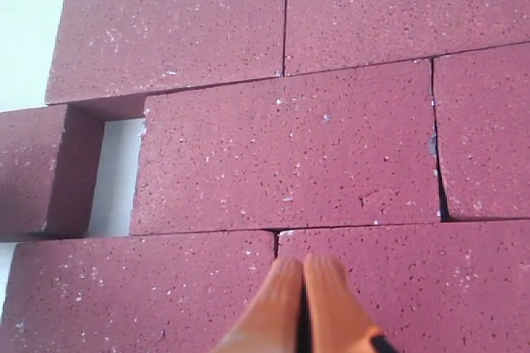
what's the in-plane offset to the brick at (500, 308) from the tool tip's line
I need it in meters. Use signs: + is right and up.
+0.115, -0.105
